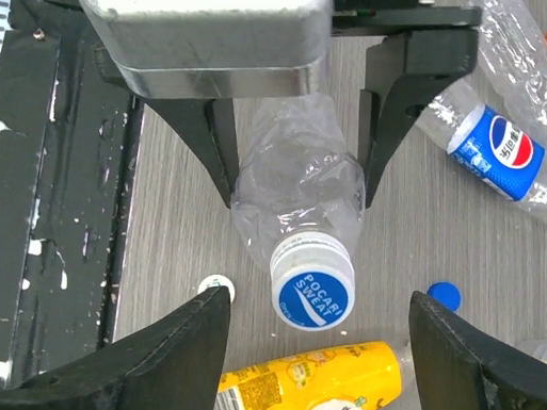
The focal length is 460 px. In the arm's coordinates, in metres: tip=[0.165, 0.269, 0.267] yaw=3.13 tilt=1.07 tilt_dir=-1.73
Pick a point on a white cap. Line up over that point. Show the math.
White cap: at (311, 271)
Where the gripper would land: (307, 302)
Offset right in the image: about 0.001 m
Offset up in the image: about 0.011 m
Image right, in the arm's axes = (cos(yaw), sin(yaw)) = (cos(3.13), sin(3.13)) = (-1.000, 0.012)
Image up, in the arm's axes = (-sin(yaw), cos(yaw)) = (-0.012, -1.000)
Move = offset right * image right + offset up * image up = 0.001 * (-1.000, 0.012) + 0.011 * (-0.012, -1.000) = (-0.001, -0.011) m
Target = tip + move = (0.165, 0.269) + (-0.001, -0.011) = (0.164, 0.258) m
Length of the move = sqrt((-0.001)^2 + (-0.011)^2) = 0.011 m
Already lined up (within 0.02 m)? 0.011 < 0.02, so yes
